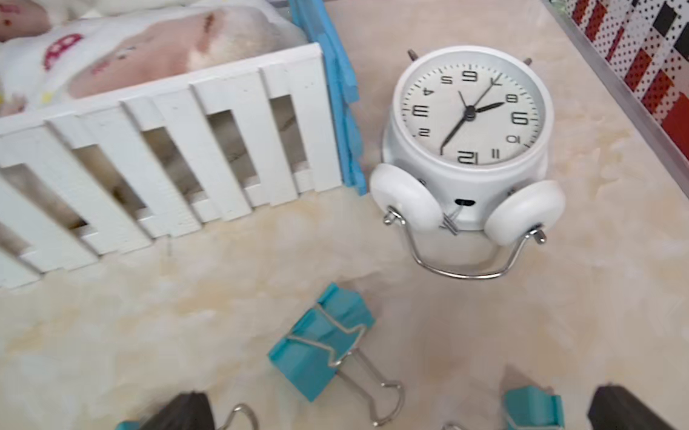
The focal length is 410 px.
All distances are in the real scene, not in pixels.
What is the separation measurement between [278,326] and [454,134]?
0.489 feet

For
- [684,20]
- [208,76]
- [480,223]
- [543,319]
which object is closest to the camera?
[208,76]

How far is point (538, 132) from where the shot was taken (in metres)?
0.239

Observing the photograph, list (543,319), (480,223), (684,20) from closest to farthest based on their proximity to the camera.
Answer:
(543,319), (480,223), (684,20)

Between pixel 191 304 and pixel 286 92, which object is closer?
pixel 286 92

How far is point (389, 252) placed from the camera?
259 mm

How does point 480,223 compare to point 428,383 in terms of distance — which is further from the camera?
point 480,223

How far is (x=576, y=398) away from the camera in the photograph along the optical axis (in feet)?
0.667

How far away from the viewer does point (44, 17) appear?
359mm

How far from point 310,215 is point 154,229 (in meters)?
0.095

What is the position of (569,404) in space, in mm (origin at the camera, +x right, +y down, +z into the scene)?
(117, 91, 203)

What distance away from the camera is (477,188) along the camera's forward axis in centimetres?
23.0

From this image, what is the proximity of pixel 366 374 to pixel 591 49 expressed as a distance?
0.414 metres

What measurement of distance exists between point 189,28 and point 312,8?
67 millimetres

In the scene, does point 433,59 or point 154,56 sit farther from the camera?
point 433,59

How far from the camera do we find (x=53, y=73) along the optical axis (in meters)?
0.250

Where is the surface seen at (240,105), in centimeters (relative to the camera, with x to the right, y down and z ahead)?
(-5.2, -5.3, 21.5)

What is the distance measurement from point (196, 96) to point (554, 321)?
0.223 m

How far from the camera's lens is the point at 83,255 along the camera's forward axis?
0.269m

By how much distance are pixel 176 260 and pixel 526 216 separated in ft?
0.701

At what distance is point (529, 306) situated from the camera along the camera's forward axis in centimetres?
23.0

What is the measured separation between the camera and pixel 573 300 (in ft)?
0.753

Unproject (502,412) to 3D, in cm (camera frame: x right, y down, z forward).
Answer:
(8.2, 9.4, 20.5)
